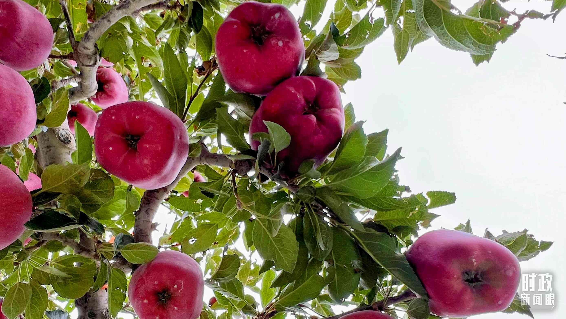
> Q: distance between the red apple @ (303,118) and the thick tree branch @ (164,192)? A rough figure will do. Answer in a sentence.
The real-world distance between the red apple @ (303,118) and the thick tree branch @ (164,192) is approximately 19 centimeters.
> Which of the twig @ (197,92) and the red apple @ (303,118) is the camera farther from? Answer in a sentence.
When the twig @ (197,92) and the red apple @ (303,118) are compared by camera distance, the farther is the twig.
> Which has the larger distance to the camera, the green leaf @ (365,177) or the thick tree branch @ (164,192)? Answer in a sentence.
Depth comparison of the green leaf @ (365,177) and the thick tree branch @ (164,192): the farther is the thick tree branch.
